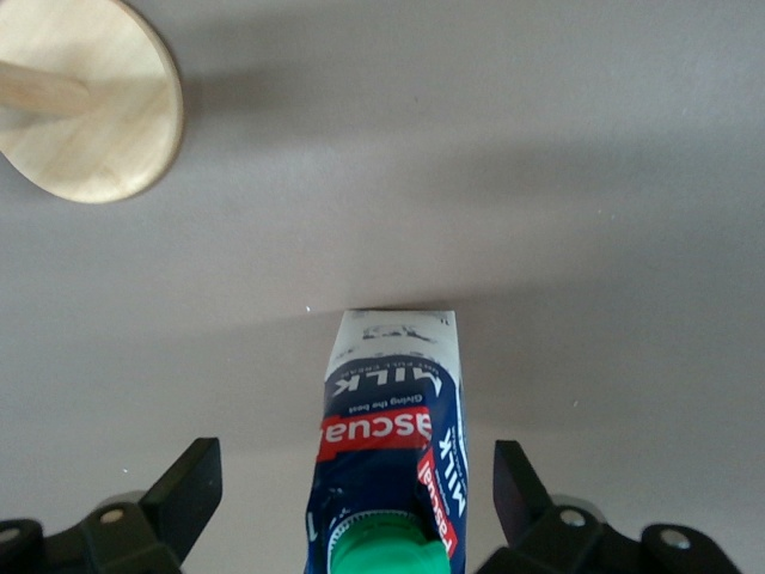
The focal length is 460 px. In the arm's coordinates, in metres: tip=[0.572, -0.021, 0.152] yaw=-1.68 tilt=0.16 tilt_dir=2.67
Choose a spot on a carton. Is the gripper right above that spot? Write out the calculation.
Carton: pixel (389, 419)
Going straight down, the gripper lands at: (357, 467)
Offset right in the image ≈ 0.011 m
Offset up in the image ≈ 0.018 m
Image right, in the arm's axes = (cos(yaw), sin(yaw)) = (cos(-1.68), sin(-1.68)) = (-0.109, -0.994)
Image up, in the arm's axes = (-sin(yaw), cos(yaw)) = (0.994, -0.109)
Move = offset right · image right + offset up · image up = 0.011 · (-0.109, -0.994) + 0.018 · (0.994, -0.109) = (0.017, -0.013) m
Goal = tip + move = (0.572, -0.021) + (0.017, -0.013) = (0.589, -0.034) m
Length of the move = √(0.017² + (-0.013)²) = 0.021 m
Lined up (within 0.02 m)? 0.021 ≥ 0.02, so no
